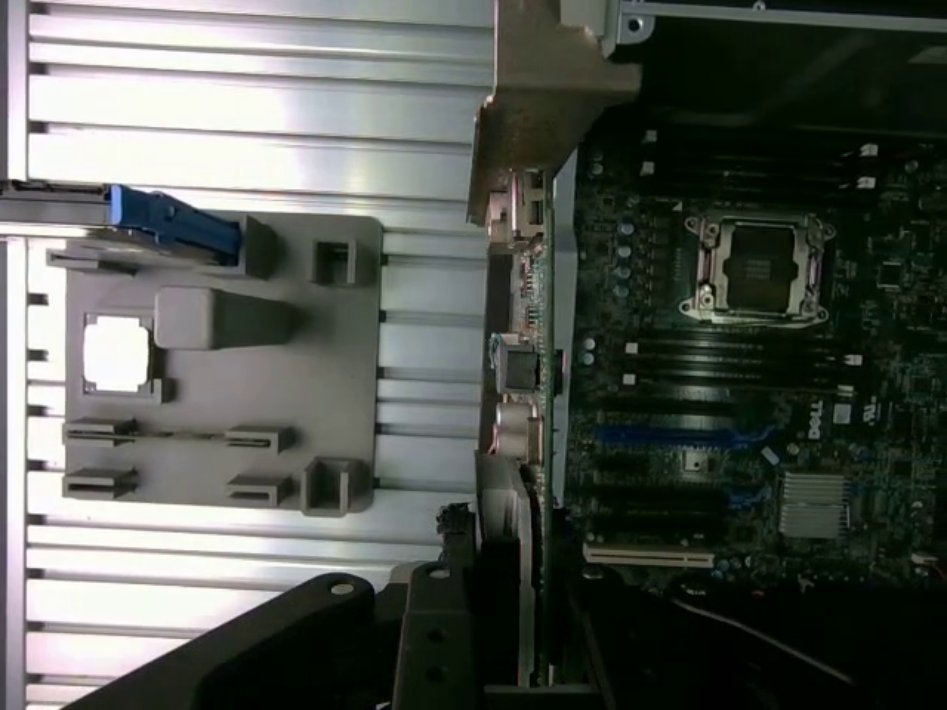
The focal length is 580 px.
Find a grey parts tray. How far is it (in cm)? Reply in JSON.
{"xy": [231, 422], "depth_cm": 40.9}
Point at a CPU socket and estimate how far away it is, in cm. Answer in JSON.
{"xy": [761, 259], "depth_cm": 38.6}
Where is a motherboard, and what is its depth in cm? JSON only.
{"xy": [758, 403], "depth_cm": 39.4}
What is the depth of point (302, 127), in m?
0.402
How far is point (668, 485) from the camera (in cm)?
39.8
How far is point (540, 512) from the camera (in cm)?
12.8
